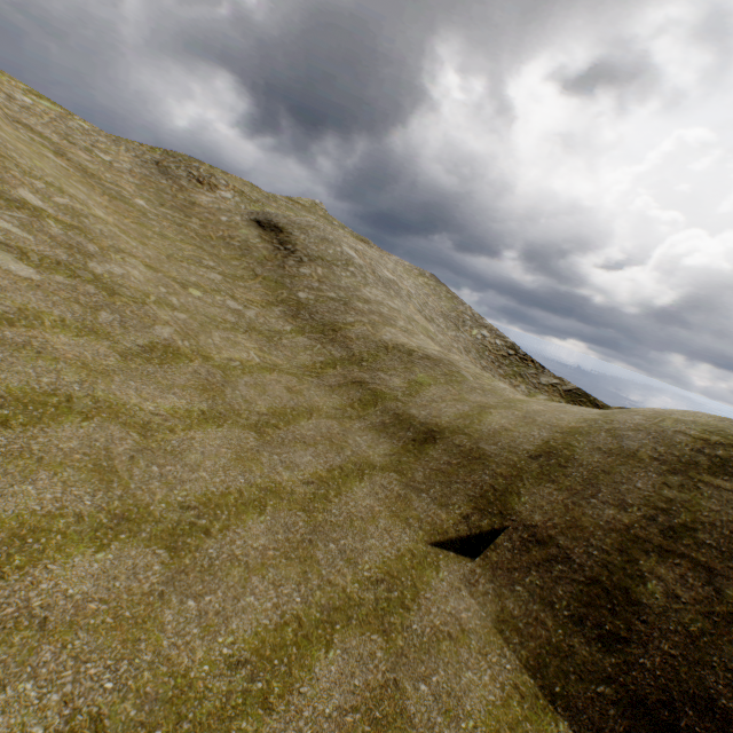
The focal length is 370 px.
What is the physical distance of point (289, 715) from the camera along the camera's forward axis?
554cm

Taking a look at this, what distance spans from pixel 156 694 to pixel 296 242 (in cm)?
2779

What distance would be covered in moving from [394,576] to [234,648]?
11.3ft

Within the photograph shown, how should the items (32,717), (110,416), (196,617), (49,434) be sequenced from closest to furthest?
(32,717) < (196,617) < (49,434) < (110,416)

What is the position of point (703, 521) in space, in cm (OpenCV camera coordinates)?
(823, 378, 894)

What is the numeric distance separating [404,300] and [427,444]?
21.0 meters

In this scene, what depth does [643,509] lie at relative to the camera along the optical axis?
9414 mm

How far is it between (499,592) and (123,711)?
277 inches

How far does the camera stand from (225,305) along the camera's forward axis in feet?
56.6

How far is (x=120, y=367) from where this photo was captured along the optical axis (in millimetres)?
10078

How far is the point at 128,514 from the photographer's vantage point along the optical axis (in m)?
7.00

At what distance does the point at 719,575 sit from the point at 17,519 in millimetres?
13648

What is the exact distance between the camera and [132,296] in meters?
12.9

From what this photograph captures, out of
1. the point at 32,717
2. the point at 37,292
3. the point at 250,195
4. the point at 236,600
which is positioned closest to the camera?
the point at 32,717

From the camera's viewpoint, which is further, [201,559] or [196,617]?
[201,559]

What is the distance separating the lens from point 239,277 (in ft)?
70.3

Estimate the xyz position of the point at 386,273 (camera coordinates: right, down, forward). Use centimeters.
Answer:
(187, -872, 3425)

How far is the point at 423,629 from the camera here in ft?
23.7

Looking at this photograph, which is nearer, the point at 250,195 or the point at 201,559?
the point at 201,559

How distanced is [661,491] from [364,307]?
17.1m

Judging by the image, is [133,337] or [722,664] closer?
[722,664]

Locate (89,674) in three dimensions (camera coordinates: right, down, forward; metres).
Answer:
(-3.71, 4.12, 4.91)

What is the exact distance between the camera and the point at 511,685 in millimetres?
6797
